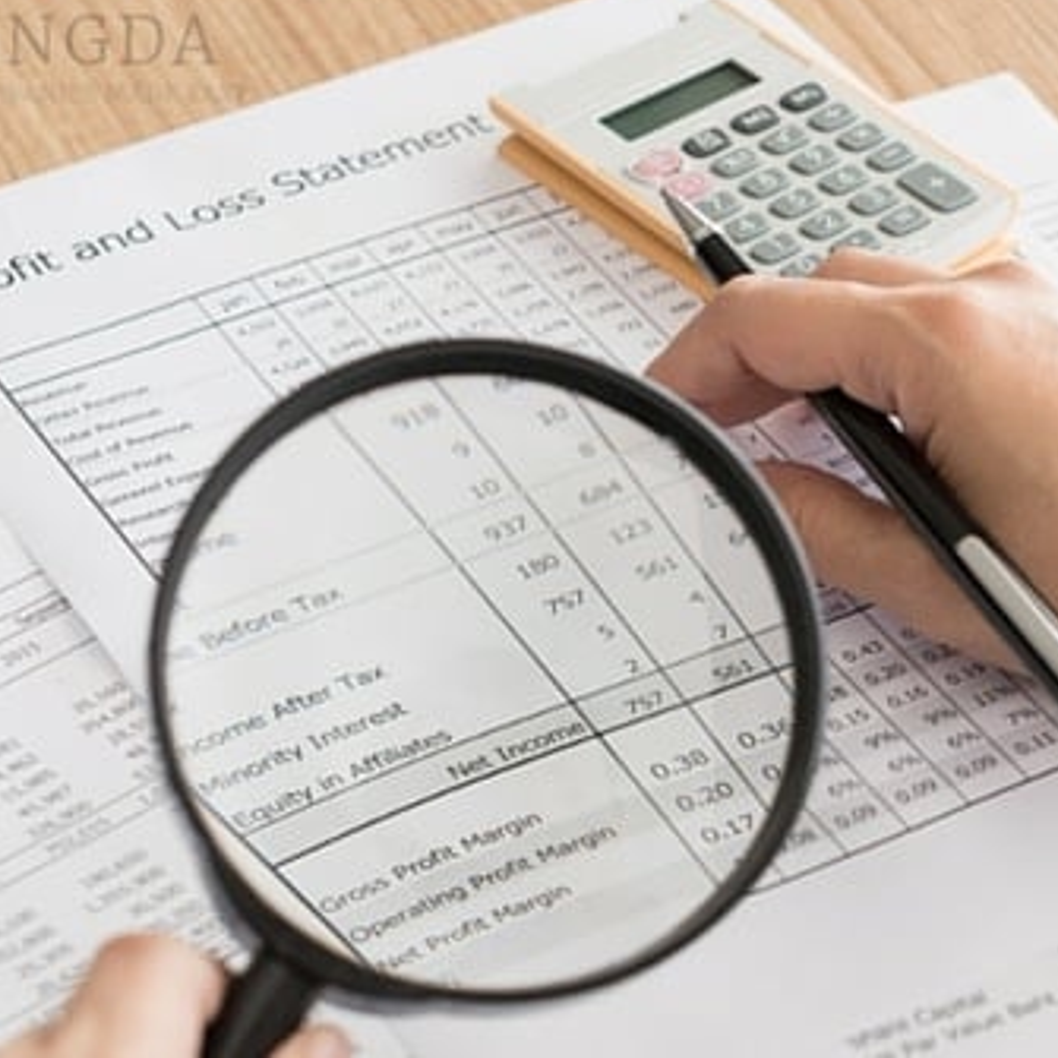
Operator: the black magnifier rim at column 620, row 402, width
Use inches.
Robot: 4.0 in
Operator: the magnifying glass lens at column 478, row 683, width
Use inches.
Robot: 3.9 in
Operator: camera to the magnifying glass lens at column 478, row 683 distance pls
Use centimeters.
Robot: 67.9 cm
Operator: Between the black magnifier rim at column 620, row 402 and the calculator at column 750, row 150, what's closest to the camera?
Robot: The black magnifier rim
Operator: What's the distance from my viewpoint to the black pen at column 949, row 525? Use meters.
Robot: 0.687 m
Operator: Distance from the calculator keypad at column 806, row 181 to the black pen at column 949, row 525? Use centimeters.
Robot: 9.6 cm
